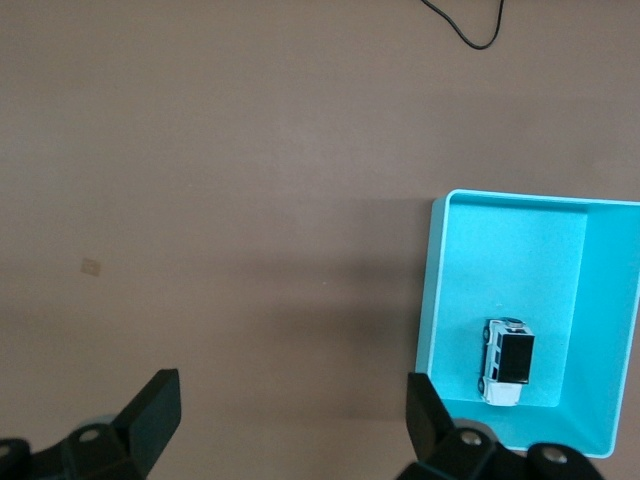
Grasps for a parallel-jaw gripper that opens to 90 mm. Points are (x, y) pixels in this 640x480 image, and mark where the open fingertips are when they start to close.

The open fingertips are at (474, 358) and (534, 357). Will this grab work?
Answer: Yes

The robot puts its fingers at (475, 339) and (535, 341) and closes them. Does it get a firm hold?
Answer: Yes

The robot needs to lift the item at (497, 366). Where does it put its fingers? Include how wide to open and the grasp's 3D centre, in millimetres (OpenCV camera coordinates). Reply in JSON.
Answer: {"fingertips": [[475, 348], [531, 371]], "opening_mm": 89, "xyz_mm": [260, 170, 552]}

